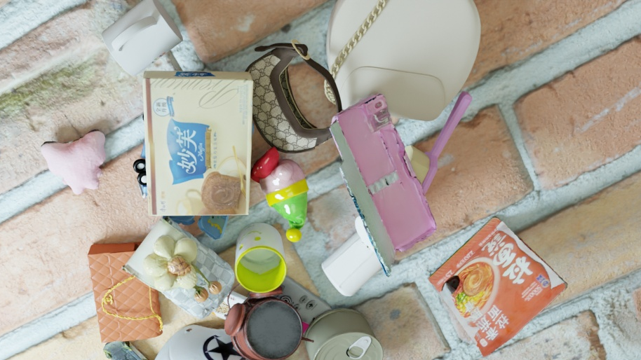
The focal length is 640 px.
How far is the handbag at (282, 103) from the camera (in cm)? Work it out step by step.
Opposite edges: (292, 42), (292, 153)
Actual size ≈ 16.3 cm
Apparent size = 153 - 42 = 111 px
Depth = focal length * actual size / apparent size = 640 * 16.3 / 111 = 94.0 cm
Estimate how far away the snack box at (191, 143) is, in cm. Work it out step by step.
Opposite edges: (198, 71), (198, 216)
Actual size ≈ 21.2 cm
Apparent size = 216 - 71 = 145 px
Depth = focal length * actual size / apparent size = 640 * 21.2 / 145 = 93.6 cm
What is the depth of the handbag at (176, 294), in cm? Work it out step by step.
Opposite edges: (142, 241), (226, 299)
Actual size ≈ 16.5 cm
Apparent size = sqrt((226 - 142)^2 + (299 - 241)^2) = 102 px
Depth = focal length * actual size / apparent size = 640 * 16.5 / 102 = 103.5 cm
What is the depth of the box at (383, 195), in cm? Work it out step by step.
Opposite edges: (349, 106), (411, 247)
Actual size ≈ 22.1 cm
Apparent size = sqrt((411 - 349)^2 + (247 - 106)^2) = 154 px
Depth = focal length * actual size / apparent size = 640 * 22.1 / 154 = 91.8 cm
